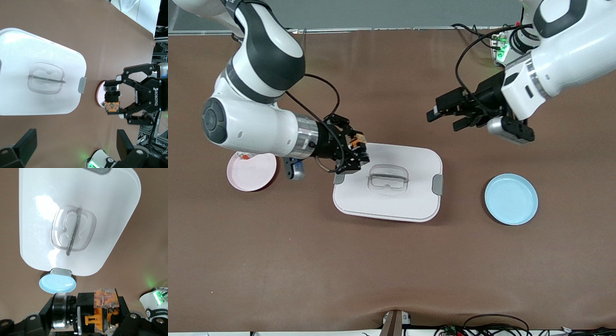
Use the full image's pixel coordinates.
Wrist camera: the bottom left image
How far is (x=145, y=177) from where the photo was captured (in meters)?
0.39

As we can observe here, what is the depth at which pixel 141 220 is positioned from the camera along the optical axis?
1.601 feet

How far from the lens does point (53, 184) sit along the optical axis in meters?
0.26

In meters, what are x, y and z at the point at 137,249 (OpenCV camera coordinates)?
(0.238, -0.010, 0.585)

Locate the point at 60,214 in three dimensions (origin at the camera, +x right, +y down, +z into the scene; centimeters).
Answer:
(-5.1, -8.1, 29.9)

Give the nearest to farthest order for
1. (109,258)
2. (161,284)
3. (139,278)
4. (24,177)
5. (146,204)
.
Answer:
(24,177), (146,204), (109,258), (139,278), (161,284)

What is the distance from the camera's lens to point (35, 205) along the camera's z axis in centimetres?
28.4

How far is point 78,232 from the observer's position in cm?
33.2

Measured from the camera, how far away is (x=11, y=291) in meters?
0.77

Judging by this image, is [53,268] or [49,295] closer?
[53,268]

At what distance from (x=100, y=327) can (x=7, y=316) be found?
109.5cm

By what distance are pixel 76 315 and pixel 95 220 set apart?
229 millimetres

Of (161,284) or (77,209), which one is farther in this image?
(161,284)

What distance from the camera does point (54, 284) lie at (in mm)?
738

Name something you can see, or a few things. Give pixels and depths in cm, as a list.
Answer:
- blue plate [58,282]: 72.4 cm
- orange switch [103,307]: 11.9 cm
- box [77,220]: 30.8 cm

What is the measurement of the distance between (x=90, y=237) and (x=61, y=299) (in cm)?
22.7

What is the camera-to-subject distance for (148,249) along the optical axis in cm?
58.6

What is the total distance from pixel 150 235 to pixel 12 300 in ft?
2.75
